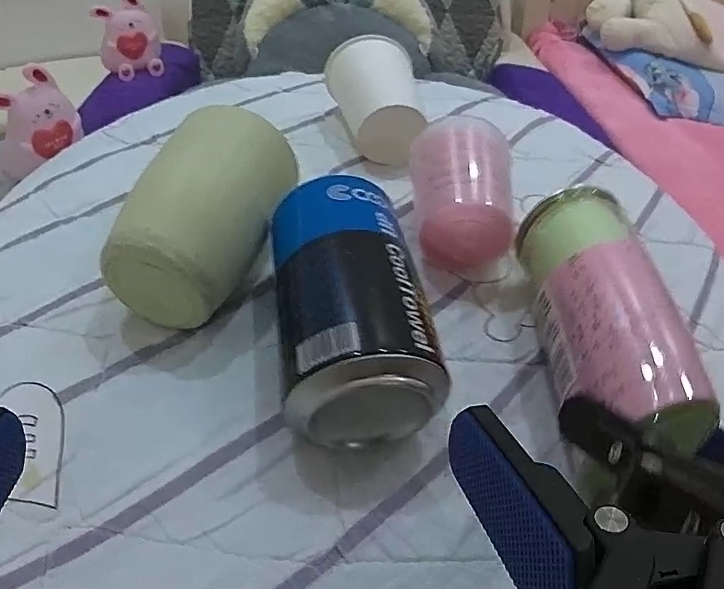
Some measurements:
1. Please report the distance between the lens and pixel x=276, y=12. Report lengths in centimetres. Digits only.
84.5
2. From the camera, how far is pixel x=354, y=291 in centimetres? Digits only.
18.9
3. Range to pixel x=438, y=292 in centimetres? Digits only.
27.6
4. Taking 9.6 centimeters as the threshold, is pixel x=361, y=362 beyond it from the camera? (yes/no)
Yes
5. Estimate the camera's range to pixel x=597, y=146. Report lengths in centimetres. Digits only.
41.9
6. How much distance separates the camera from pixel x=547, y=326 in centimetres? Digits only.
23.1
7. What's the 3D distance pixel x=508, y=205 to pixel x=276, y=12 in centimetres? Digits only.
78.3
